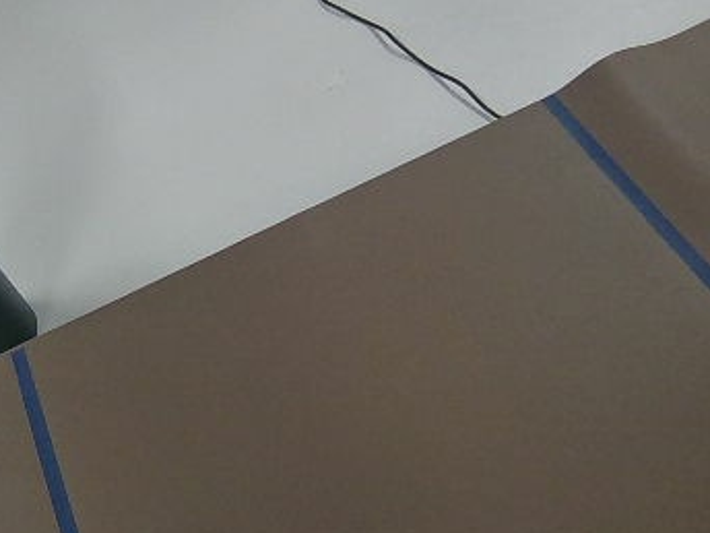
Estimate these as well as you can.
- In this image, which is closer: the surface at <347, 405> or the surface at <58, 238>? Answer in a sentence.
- Looking at the surface at <347, 405> and the surface at <58, 238>, the camera sits closer to the surface at <347, 405>.
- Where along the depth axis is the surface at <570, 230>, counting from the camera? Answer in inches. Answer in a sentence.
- From the lens, the surface at <570, 230> is about 24.3 in away.
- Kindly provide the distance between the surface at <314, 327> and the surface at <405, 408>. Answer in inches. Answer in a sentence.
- distance from the surface at <314, 327> to the surface at <405, 408> is roughly 3.2 in
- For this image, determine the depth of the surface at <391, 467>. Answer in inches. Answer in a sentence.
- The surface at <391, 467> lies at roughly 21.4 in from the camera.
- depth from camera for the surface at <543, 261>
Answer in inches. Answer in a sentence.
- In this image, the depth of the surface at <543, 261> is roughly 23.9 in.
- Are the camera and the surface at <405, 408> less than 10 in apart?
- no
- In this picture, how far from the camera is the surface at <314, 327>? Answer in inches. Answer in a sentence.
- The distance from the camera to the surface at <314, 327> is 23.7 in.
